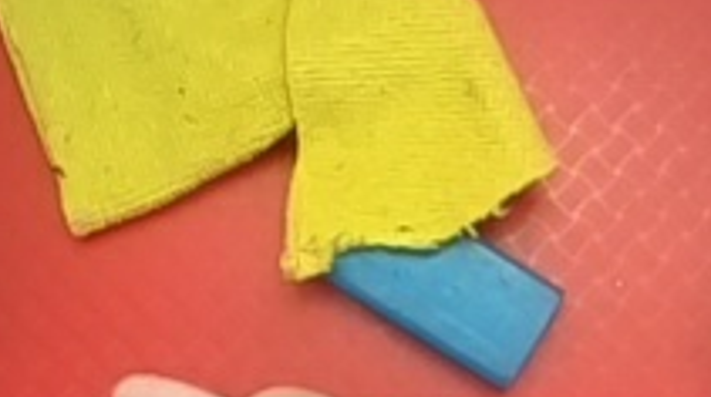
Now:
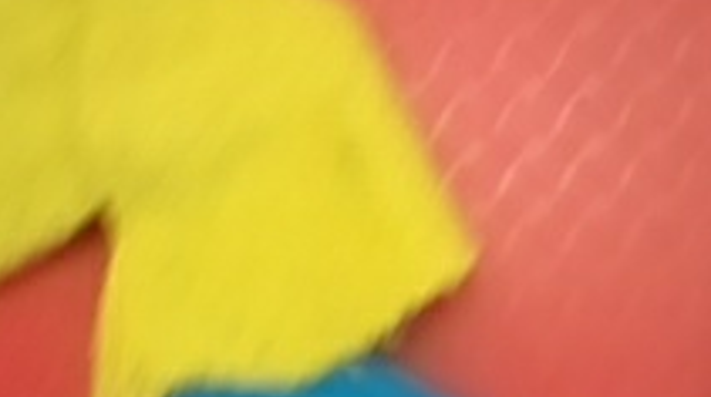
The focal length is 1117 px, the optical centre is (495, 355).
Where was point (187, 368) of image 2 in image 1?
[349, 238]
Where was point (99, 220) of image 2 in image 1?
[290, 136]
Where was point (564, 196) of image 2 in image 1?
[613, 142]
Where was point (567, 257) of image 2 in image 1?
[615, 185]
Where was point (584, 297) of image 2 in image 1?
[627, 214]
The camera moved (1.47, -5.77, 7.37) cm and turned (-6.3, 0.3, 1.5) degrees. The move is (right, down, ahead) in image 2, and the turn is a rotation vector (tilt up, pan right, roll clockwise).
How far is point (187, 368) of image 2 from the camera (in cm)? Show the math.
In image 1: (349, 238)
Lens distortion: small
Without the rotation = (349, 238) rotated by (6.3, -0.3, -1.5) degrees = (336, 116)
Disparity in y = 116 - 368 = -252 px
Pixels from centre = 116 - 355 = -239 px
Depth = (focal length * move down - pixels from centre * move ahead) / disparity = (1117 * (-5.77) - (-239) * 7.37) / (-252) = (-6445.09 - (-1761.43)) / (-252) = -4683.66 / (-252) = 18.6 cm
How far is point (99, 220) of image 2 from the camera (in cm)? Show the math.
In image 1: (290, 136)
Lens distortion: small
Without the rotation = (290, 136) rotated by (6.3, -0.3, -1.5) degrees = (271, 11)
Disparity in y = 11 - 220 = -209 px
Pixels from centre = 11 - 355 = -344 px
Depth = (focal length * move down - pixels from centre * move ahead) / disparity = (1117 * (-5.77) - (-344) * 7.37) / (-209) = (-6445.09 - (-2535.28)) / (-209) = -3909.81 / (-209) = 18.7 cm
